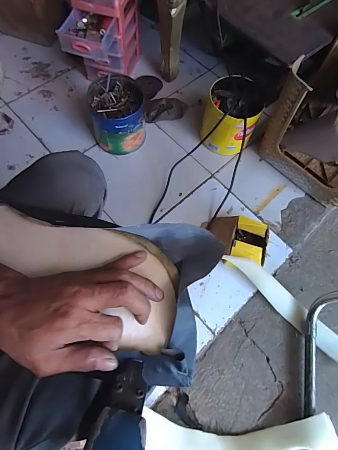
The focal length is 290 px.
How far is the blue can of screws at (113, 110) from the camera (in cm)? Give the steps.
Endpoints: (117, 75), (117, 156)
True size: about 22.5 cm
Apparent size = 156 - 75 = 81 px
Depth = focal length * true size / apparent size = 290 * 22.5 / 81 = 80.6 cm
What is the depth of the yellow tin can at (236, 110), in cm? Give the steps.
Endpoints: (244, 77), (216, 154)
True size: about 23.1 cm
Apparent size = sqrt((244 - 216)^2 + (154 - 77)^2) = 82 px
Depth = focal length * true size / apparent size = 290 * 23.1 / 82 = 81.7 cm
